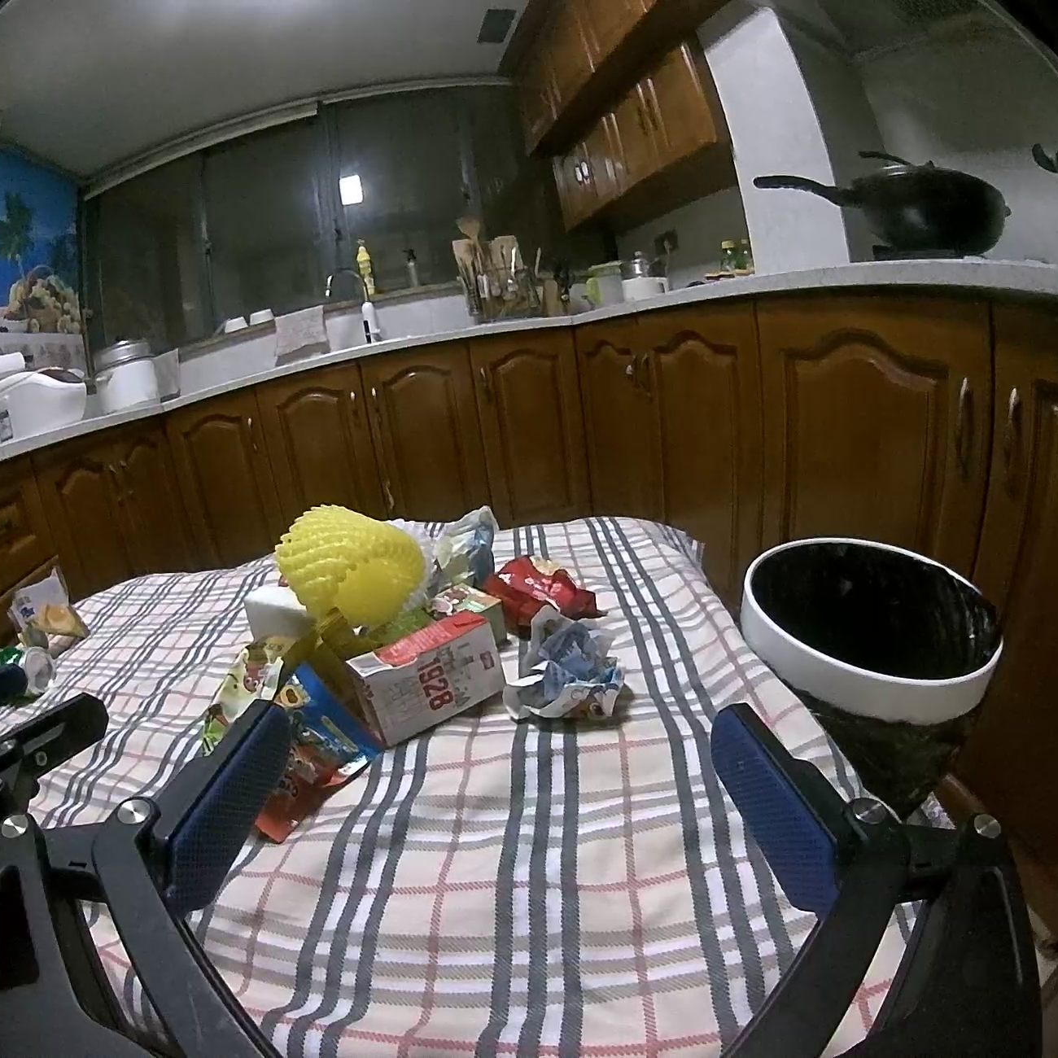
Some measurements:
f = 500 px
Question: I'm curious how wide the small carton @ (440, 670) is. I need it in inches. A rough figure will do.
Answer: 2 in

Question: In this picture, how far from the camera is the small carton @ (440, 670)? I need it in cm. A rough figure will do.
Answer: 27 cm

